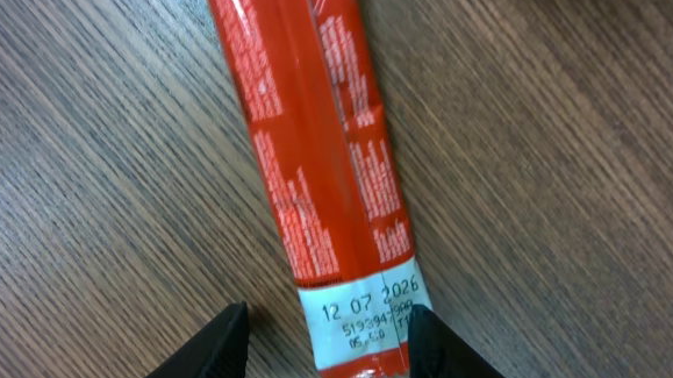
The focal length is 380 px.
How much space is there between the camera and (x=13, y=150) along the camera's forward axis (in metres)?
0.10

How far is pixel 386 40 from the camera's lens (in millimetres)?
96

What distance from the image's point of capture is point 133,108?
0.316ft

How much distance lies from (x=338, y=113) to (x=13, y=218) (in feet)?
0.30

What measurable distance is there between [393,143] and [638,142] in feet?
0.21

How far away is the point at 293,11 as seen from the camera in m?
0.09

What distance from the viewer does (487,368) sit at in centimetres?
6.4

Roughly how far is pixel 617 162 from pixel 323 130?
0.08 meters

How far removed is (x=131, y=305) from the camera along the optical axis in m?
0.10

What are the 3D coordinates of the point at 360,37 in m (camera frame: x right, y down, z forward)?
(0.006, -0.037, 0.091)

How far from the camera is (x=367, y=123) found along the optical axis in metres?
0.09

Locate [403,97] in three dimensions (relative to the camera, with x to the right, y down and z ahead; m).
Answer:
(0.017, -0.024, 0.097)

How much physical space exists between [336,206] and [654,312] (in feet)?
0.29

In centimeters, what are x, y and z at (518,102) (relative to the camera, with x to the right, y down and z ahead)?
(4.7, -2.2, 9.8)

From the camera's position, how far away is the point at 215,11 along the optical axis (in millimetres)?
89

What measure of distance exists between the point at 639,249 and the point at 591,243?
1.3cm

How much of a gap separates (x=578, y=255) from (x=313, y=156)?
0.07 metres

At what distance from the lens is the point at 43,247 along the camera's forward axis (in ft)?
0.32
